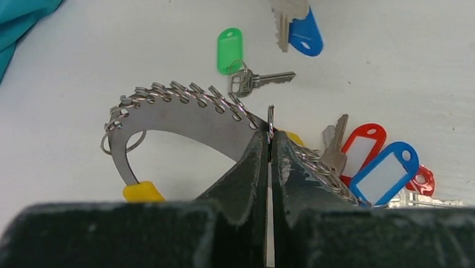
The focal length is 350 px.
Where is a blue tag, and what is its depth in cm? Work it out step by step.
Position in the image: (393, 167)
Edge pixels: (373, 160), (400, 188)
Size in pixels = sqrt((400 - 373)^2 + (188 - 160)^2) = 39 px
True size ≈ 2.0 cm
Depth = focal length * true size / size in pixels = 350 * 2.0 / 39 = 17.9 cm
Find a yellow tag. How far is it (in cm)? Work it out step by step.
Position in the image: (142, 192)
Edge pixels: (122, 191), (158, 191)
Size in pixels = 158 - 122 = 36 px
True size ≈ 1.9 cm
Depth = focal length * true size / size in pixels = 350 * 1.9 / 36 = 18.5 cm
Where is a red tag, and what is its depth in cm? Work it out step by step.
Position in the image: (424, 185)
Edge pixels: (417, 192), (432, 173)
Size in pixels = sqrt((432 - 417)^2 + (192 - 173)^2) = 24 px
True size ≈ 1.3 cm
Depth = focal length * true size / size in pixels = 350 * 1.3 / 24 = 19.0 cm
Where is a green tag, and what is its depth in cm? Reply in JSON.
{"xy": [230, 40], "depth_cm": 28.9}
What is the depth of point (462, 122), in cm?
20.6
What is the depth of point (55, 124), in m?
0.297
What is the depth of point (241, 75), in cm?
26.7
